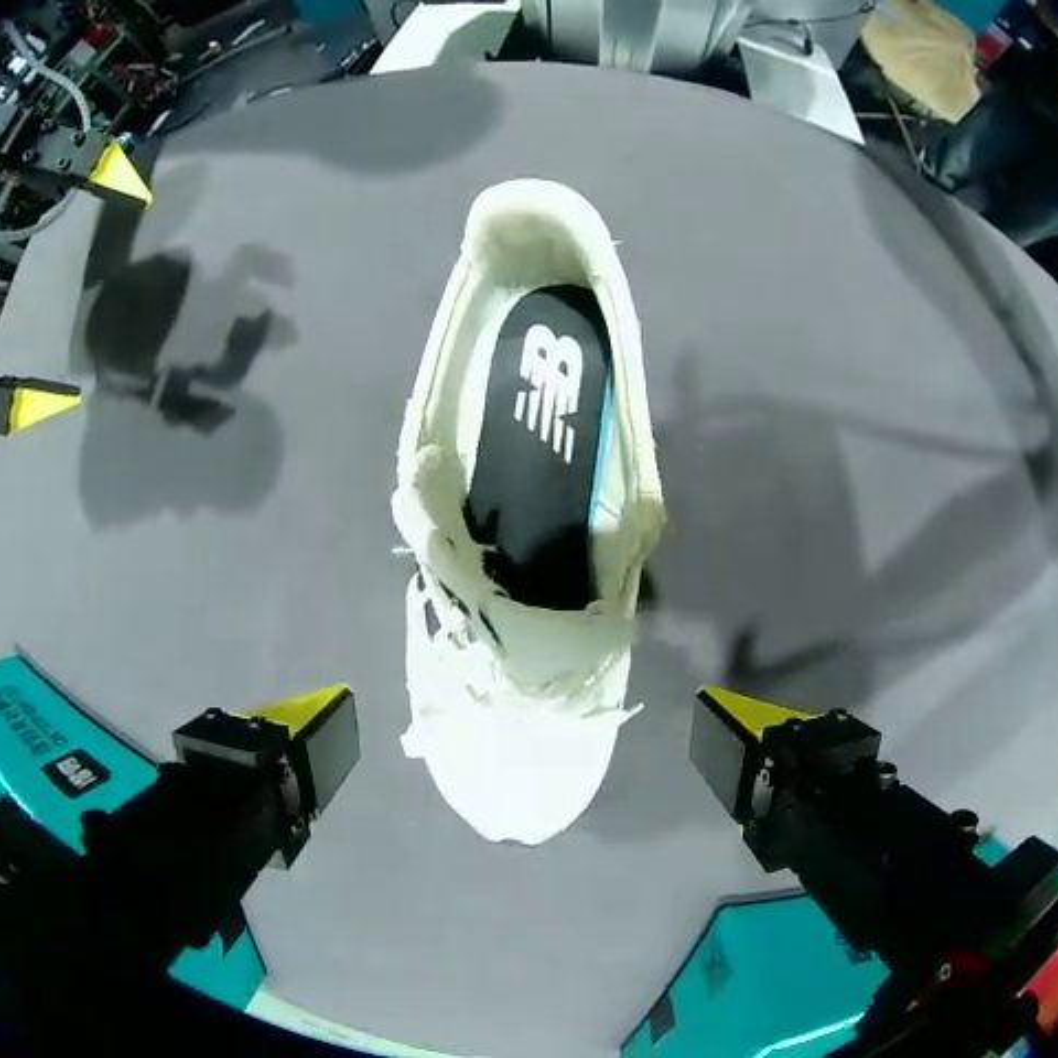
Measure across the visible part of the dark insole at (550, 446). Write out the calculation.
Physical span ≈ 5.4 cm
Edges: (478, 440), (603, 451)
Span in the image = √((603 - 478)² + (451 - 440)²) = 125 px
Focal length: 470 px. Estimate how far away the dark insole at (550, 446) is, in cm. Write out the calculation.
Distance from the camera = focal length · physical span / span in the image = 470 · 5.4 / 125 = 20.3 cm
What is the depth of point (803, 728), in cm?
6.8
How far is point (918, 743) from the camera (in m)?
0.235
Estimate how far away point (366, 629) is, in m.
0.244
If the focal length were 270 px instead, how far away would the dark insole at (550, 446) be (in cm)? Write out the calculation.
Distance from the camera = focal length · physical span / span in the image = 270 · 5.4 / 125 = 11.7 cm
